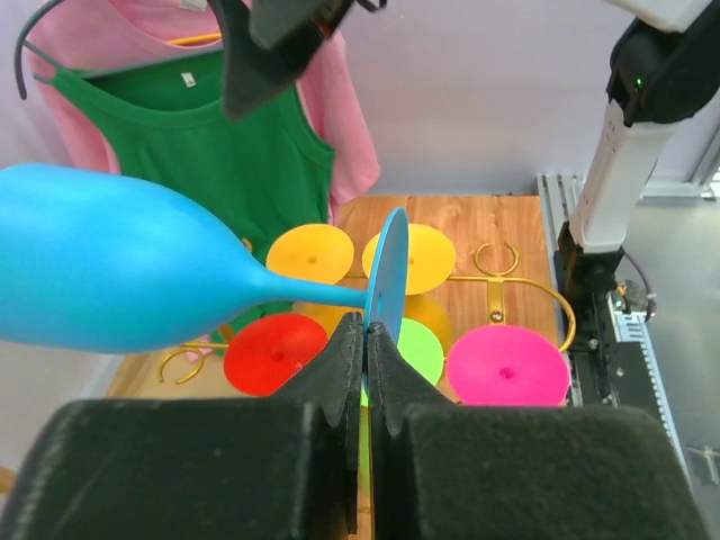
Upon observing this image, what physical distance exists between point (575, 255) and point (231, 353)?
48.3cm

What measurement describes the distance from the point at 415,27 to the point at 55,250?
0.71 metres

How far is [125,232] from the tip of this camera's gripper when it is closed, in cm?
9.5

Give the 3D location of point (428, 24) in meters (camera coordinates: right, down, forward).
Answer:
(0.099, -0.405, 0.706)

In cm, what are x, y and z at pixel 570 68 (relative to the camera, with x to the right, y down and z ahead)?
(34.1, -34.5, 72.8)

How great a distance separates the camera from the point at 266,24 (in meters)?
0.22

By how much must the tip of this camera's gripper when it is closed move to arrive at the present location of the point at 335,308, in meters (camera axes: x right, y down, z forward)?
(-0.029, 0.015, 0.275)

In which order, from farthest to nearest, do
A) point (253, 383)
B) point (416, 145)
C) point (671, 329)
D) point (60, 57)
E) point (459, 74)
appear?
point (416, 145), point (459, 74), point (671, 329), point (60, 57), point (253, 383)

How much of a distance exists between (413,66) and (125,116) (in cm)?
47.0

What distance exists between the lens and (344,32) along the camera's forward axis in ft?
2.41

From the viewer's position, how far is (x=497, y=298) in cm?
72.3

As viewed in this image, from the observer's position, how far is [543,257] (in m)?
0.77

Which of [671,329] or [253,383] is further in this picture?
[671,329]

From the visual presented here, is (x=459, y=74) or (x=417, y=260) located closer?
(x=417, y=260)

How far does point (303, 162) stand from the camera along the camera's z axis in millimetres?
636

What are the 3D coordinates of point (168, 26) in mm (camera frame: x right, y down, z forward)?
(-247, -307, 539)

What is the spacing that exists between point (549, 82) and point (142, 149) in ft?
2.17

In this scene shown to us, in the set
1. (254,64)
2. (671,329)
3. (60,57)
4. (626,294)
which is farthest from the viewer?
(626,294)

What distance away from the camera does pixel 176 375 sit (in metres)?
0.70

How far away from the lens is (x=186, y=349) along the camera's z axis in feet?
2.35

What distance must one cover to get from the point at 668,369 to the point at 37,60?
2.989ft

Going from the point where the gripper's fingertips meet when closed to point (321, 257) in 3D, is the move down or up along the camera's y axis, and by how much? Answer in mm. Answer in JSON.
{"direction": "up", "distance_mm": 33}

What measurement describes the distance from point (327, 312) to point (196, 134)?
1.105ft

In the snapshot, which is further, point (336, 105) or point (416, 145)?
point (416, 145)

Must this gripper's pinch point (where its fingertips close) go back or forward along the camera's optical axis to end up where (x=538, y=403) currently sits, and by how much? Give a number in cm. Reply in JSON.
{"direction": "forward", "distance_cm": 10.8}

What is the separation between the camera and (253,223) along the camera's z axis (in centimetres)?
71.3

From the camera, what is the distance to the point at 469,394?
27.0cm
